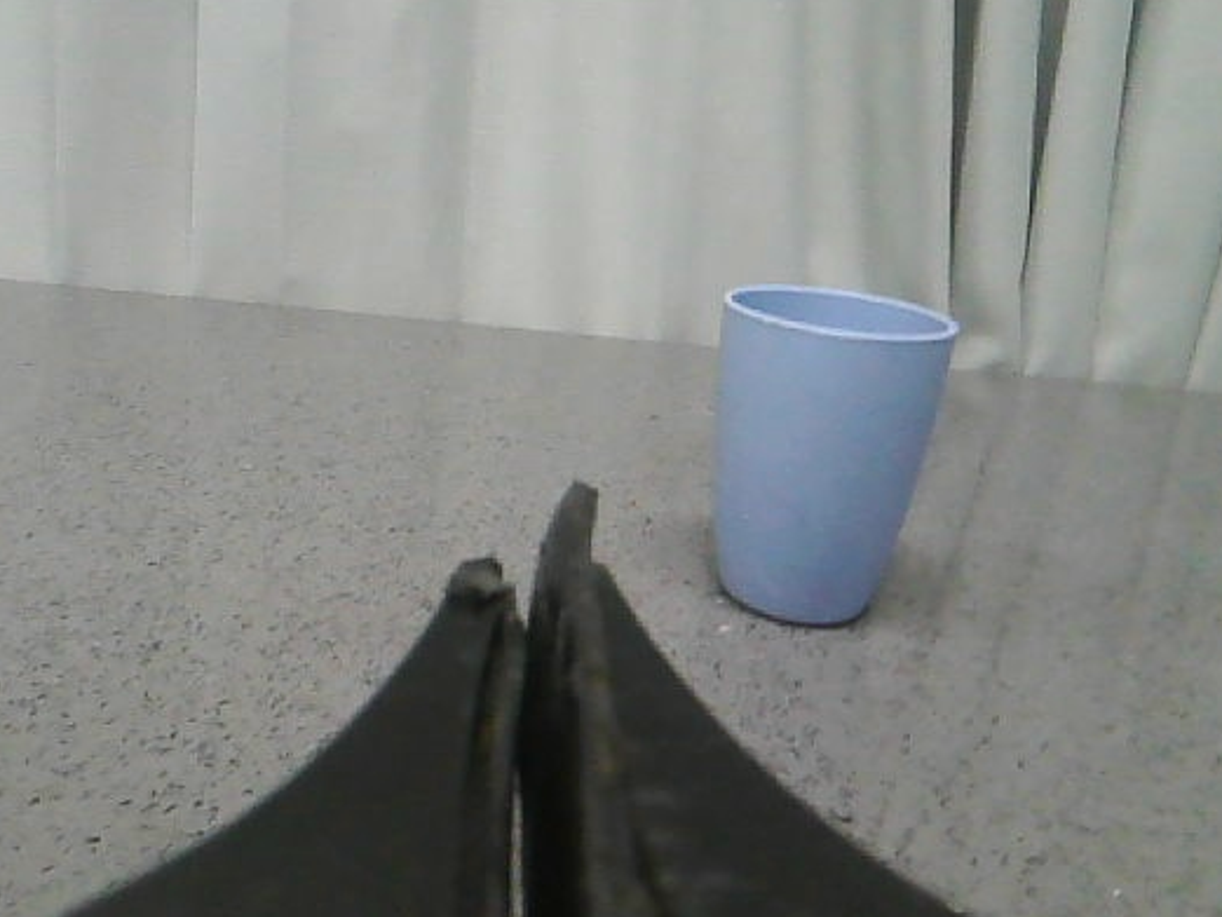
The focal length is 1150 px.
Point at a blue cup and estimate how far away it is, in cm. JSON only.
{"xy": [831, 374], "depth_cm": 36.4}
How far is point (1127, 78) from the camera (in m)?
0.78
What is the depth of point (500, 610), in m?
0.11
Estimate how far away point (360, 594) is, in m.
0.39
